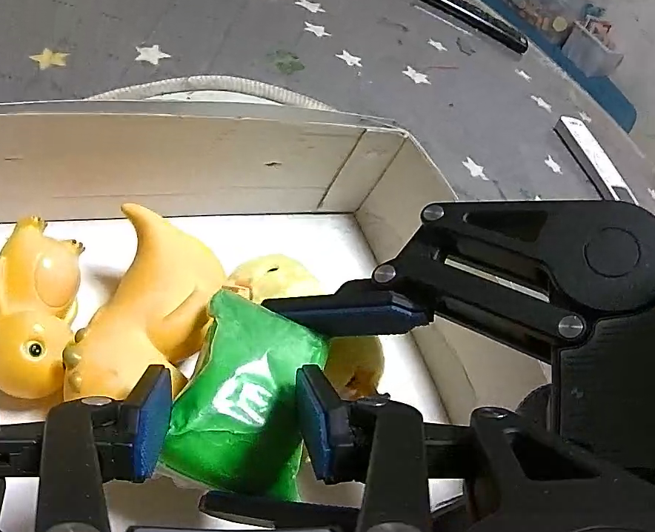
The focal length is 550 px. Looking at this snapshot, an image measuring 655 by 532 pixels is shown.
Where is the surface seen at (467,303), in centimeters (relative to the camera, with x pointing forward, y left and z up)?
(16.5, -4.3, -1.1)

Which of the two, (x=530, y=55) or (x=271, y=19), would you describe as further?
(x=530, y=55)

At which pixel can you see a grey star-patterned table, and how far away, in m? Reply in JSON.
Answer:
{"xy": [157, 37], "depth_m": 0.375}

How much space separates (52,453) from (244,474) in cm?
8.2

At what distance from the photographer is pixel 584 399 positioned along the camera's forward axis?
0.433ft

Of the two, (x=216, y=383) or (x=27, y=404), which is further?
(x=27, y=404)

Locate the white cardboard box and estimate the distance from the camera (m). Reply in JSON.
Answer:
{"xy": [112, 155], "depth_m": 0.227}

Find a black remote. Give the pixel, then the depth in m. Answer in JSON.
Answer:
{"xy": [472, 16], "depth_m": 0.651}

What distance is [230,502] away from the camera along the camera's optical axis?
14.6 cm

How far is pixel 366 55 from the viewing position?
18.86 inches

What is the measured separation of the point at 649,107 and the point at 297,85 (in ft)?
6.594

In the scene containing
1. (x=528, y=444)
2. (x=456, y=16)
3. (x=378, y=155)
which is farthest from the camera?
(x=456, y=16)

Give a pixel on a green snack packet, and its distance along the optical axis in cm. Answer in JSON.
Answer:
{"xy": [242, 396], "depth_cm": 15.9}

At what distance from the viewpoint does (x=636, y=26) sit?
175.7 centimetres

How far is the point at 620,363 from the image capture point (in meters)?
0.134

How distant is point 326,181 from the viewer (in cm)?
30.3

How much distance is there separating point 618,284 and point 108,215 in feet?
0.735

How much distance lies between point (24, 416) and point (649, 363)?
0.707 feet

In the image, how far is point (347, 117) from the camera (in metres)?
0.280

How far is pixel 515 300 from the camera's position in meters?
0.157

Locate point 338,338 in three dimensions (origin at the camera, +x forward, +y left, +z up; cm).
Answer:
(20.6, -0.4, -2.7)
